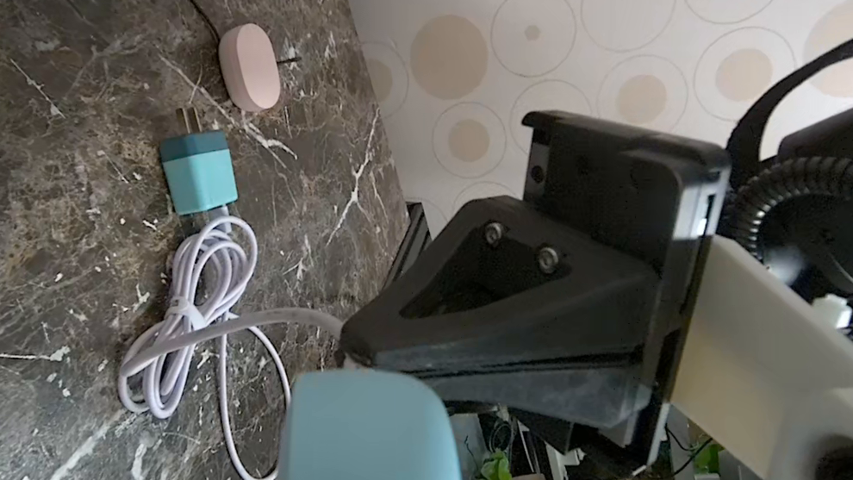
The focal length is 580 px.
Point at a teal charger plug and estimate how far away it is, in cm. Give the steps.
Pixel: (198, 171)
Opposite edges: (184, 109), (207, 210)
Size in pixels = √((207 − 184)² + (210 − 109)²) = 104 px
Actual size ≈ 6.3 cm
Depth = focal length × actual size ÷ size in pixels = 580 × 6.3 ÷ 104 = 35.1 cm
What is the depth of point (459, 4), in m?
0.754
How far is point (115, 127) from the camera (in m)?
0.328
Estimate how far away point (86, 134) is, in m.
0.308
